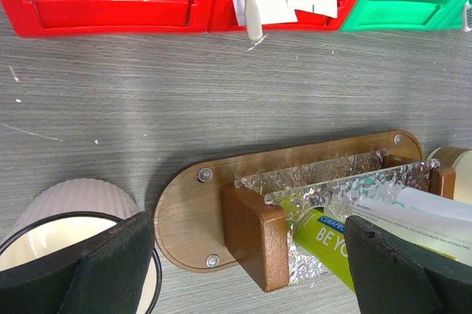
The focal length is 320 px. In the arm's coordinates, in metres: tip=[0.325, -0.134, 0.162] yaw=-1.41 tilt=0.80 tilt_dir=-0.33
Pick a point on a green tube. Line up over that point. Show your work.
Green tube: pixel (317, 235)
Spot straight below the gripper: (184, 176)
Error right in the picture ≈ 0.071 m
Error up in the picture ≈ -0.033 m
Picture right, in the arm's axes = (cos(yaw), sin(yaw)) = (cos(-1.41), sin(-1.41)) = (0.160, -0.987)
Picture up, in the arm's axes = (-sin(yaw), cos(yaw)) = (0.987, 0.160)
Move = error right * picture right + error up * picture up = 0.071 * (0.160, -0.987) + (-0.033) * (0.987, 0.160) = (-0.021, -0.075) m
Target = tip + move = (0.325, -0.134) + (-0.021, -0.075) = (0.304, -0.209) m
Distance to move = sqrt((-0.021)^2 + (-0.075)^2) = 0.078 m
Already lined up (within 0.02 m)? 0.078 >= 0.02, so no
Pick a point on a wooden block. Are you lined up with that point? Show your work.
Wooden block: pixel (254, 220)
Spot straight below the gripper: (184, 176)
Error right in the picture ≈ 0.030 m
Error up in the picture ≈ -0.021 m
Picture right, in the arm's axes = (cos(yaw), sin(yaw)) = (cos(-1.41), sin(-1.41)) = (0.160, -0.987)
Picture up, in the arm's axes = (-sin(yaw), cos(yaw)) = (0.987, 0.160)
Move = error right * picture right + error up * picture up = 0.030 * (0.160, -0.987) + (-0.021) * (0.987, 0.160) = (-0.016, -0.033) m
Target = tip + move = (0.325, -0.134) + (-0.016, -0.033) = (0.309, -0.167) m
Distance to move = sqrt((-0.016)^2 + (-0.033)^2) = 0.037 m
Lined up (within 0.02 m)? 0.037 >= 0.02, so no
